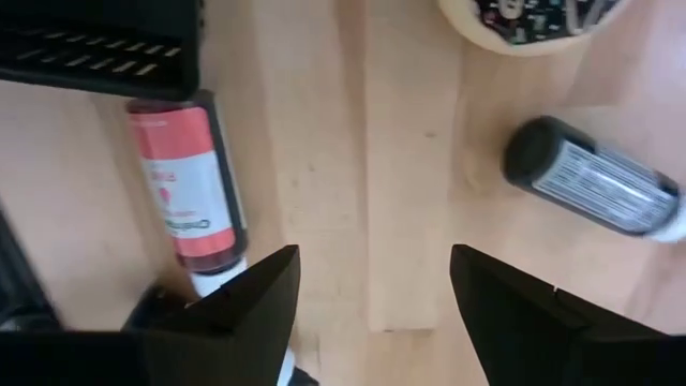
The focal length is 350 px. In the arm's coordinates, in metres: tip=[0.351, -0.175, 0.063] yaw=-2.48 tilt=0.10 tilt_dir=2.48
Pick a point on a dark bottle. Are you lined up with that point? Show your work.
Dark bottle: pixel (595, 187)
Where the gripper would land: (362, 169)
Error right in the picture ≈ 0.099 m
Error up in the picture ≈ 0.002 m
Picture right, in the arm's axes = (cos(yaw), sin(yaw)) = (cos(-2.48), sin(-2.48)) = (-0.789, -0.614)
Picture up, in the arm's axes = (-sin(yaw), cos(yaw)) = (0.614, -0.789)
Move = error right * picture right + error up * picture up = 0.099 * (-0.789, -0.614) + 0.002 * (0.614, -0.789) = (-0.077, -0.062) m
Target = tip + move = (0.351, -0.175) + (-0.077, -0.062) = (0.274, -0.237) m
Length of the move = sqrt((-0.077)^2 + (-0.062)^2) = 0.099 m
Lined up (within 0.02 m)? 0.099 >= 0.02, so no
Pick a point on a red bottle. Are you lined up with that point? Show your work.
Red bottle: pixel (183, 182)
Where the gripper would land: (362, 169)
Error right in the picture ≈ -0.076 m
Error up in the picture ≈ 0.008 m, after correcting for the viewing angle (in raw pixels, the point is below the landing spot)
Picture right, in the arm's axes = (cos(yaw), sin(yaw)) = (cos(-2.48), sin(-2.48)) = (-0.789, -0.614)
Picture up, in the arm's axes = (-sin(yaw), cos(yaw)) = (0.614, -0.789)
Move = error right * picture right + error up * picture up = -0.076 * (-0.789, -0.614) + 0.008 * (0.614, -0.789) = (0.065, 0.040) m
Target = tip + move = (0.351, -0.175) + (0.065, 0.040) = (0.416, -0.135) m
Length of the move = sqrt(0.065^2 + 0.040^2) = 0.076 m
Lined up (within 0.02 m)? 0.076 >= 0.02, so no
